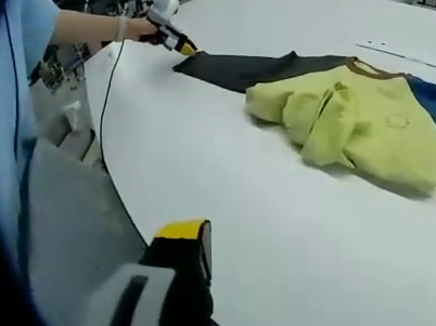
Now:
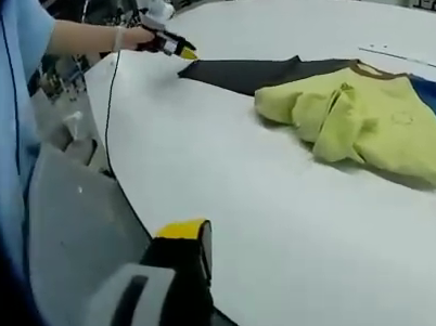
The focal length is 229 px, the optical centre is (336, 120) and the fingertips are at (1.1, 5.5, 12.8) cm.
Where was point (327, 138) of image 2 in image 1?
[317, 141]
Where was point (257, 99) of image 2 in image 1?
[248, 96]
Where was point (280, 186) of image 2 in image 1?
[268, 189]
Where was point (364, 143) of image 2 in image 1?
[355, 147]
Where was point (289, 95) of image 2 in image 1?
[280, 94]
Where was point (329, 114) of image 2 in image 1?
[320, 115]
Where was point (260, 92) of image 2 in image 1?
[252, 90]
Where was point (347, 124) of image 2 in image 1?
[338, 126]
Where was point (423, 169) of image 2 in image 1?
[415, 177]
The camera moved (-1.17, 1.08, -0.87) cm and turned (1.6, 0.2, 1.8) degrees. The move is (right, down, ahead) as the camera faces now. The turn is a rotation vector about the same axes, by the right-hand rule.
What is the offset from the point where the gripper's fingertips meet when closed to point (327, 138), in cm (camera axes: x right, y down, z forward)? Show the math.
In image 1: (317, 141)
Lens distortion: small
With the camera's turn undone = (317, 141) rotated by (-1.6, -0.2, -1.8) degrees = (317, 148)
Disparity in x = 317 - 327 = -10 px
Pixels from centre = 317 - 336 = -19 px
Depth = (focal length × move right - pixels from centre × move ahead) / disparity = (229 × (-1.17) - (-19) × (-0.87)) / (-10) = (-267.93 - 16.53) / (-10) = -284.46 / (-10) = 28.4 cm
Right of the camera = (x - centre x) × depth / focal length = (327 - 336) × 28.4 / 229 = -1.1 cm
Down from the camera = (y - centre y) × depth / focal length = (138 - 120) × 28.4 / 229 = 2.2 cm
From the fingertips = (right, down, depth) - fingertips = (-1.1, 2.2, 28.4) - (1.1, 5.5, 12.8) = (-2.2, -3.3, 15.6) cm
Would the fingertips close on that exact spot? no
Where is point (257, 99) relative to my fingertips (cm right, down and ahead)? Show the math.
In image 1: (248, 96)
Lens distortion: small
With the camera's turn undone = (248, 96) rotated by (-1.6, -0.2, -1.8) degrees = (247, 105)
Disparity in x = 247 - 257 = -10 px
Pixels from centre = 247 - 336 = -89 px
Depth = (focal length × move right - pixels from centre × move ahead) / disparity = (229 × (-1.17) - (-89) × (-0.87)) / (-10) = (-267.93 - 77.43) / (-10) = -345.36 / (-10) = 34.5 cm
Right of the camera ≈ -12.5 cm
Down from the camera ≈ -3.3 cm
From the fingertips = (right, down, depth) - fingertips = (-12.5, -3.3, 34.5) - (1.1, 5.5, 12.8) = (-13.6, -8.8, 21.7) cm
Would the fingertips close on that exact spot? no
